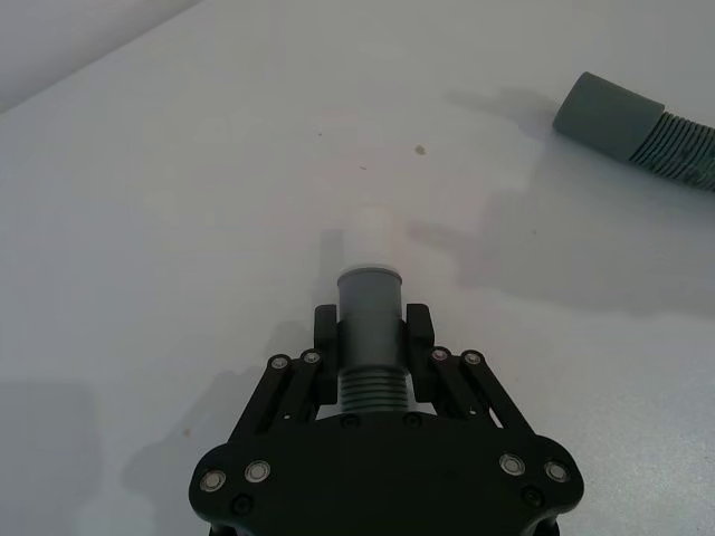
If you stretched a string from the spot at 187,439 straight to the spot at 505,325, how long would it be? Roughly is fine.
134 mm
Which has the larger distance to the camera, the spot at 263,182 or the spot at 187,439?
the spot at 263,182
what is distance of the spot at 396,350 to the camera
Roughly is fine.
155 mm
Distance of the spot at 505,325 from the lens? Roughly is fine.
185 mm
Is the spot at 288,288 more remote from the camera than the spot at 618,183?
no
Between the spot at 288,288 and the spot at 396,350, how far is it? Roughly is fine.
59 mm
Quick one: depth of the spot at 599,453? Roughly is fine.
164 mm
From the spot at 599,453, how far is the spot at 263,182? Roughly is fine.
184 mm
